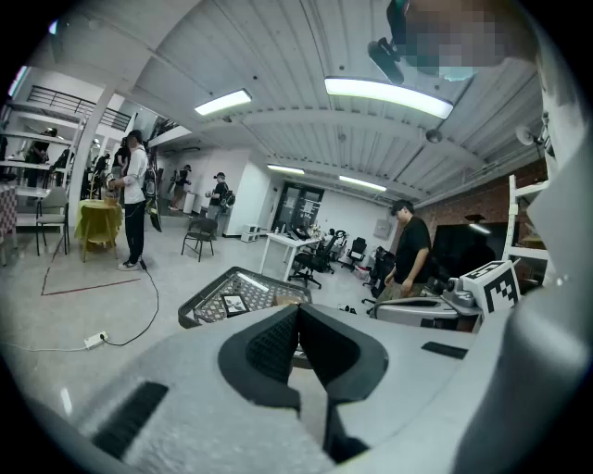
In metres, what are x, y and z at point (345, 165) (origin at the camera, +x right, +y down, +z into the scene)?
(1.295, -1.880, 3.355)

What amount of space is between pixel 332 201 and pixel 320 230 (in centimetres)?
148.4

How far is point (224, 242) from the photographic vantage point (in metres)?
3.502

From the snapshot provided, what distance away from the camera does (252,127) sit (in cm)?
261.7

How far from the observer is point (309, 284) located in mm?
2640

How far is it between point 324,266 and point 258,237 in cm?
308.1

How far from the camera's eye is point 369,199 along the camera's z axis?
4.484 metres

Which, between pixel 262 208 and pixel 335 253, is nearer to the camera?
pixel 335 253

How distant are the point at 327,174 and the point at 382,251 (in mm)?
2872

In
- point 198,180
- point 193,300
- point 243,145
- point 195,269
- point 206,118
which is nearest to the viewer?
point 193,300

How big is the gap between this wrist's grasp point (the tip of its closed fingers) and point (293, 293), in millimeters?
886

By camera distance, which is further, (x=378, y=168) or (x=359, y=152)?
(x=378, y=168)

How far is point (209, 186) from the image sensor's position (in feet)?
13.233

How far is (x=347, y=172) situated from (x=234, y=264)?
3.548m

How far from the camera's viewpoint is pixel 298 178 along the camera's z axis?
496.8 cm

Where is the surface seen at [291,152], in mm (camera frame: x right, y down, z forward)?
(-130, -2332, 3537)

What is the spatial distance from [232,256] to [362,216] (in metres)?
4.357

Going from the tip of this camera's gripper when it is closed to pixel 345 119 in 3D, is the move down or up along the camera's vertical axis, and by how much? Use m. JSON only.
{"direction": "up", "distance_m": 1.747}

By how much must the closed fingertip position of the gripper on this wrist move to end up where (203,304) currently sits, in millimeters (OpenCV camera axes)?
(-437, 263, 432)

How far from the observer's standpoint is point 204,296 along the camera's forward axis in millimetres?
587

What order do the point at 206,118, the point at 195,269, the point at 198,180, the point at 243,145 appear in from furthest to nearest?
the point at 198,180 > the point at 243,145 > the point at 206,118 > the point at 195,269

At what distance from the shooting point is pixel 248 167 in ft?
12.459

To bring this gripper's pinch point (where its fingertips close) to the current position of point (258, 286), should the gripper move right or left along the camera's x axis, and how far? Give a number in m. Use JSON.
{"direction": "left", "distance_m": 0.253}

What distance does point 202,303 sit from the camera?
54.5 centimetres

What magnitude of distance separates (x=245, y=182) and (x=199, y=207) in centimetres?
188.9

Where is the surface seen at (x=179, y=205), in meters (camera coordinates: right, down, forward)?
(-3.962, -1.028, 3.888)

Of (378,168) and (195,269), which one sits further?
(378,168)
